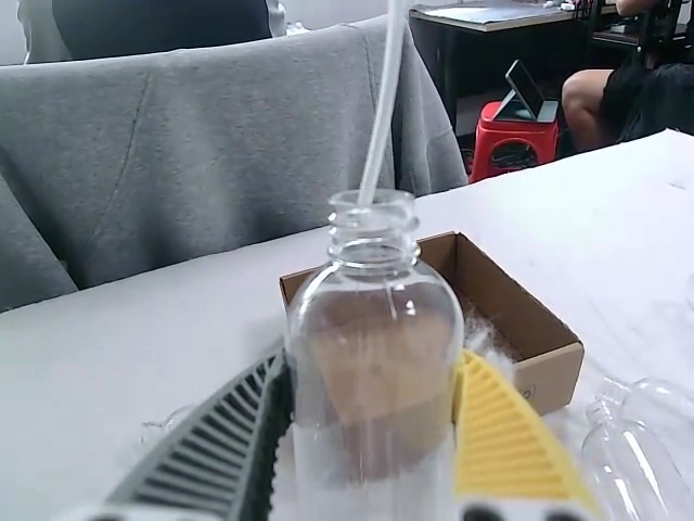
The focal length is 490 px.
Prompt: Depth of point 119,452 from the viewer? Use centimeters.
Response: Around 31.4 centimeters

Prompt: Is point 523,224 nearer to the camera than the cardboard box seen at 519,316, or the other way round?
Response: The cardboard box seen at 519,316

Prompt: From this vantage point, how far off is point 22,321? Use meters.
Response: Around 0.422 meters

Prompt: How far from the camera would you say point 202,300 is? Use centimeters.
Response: Around 43.4 centimeters

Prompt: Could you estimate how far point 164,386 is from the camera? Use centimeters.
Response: Around 35.7 centimeters

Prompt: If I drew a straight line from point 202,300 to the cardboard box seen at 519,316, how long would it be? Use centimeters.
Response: Around 26.3 centimeters

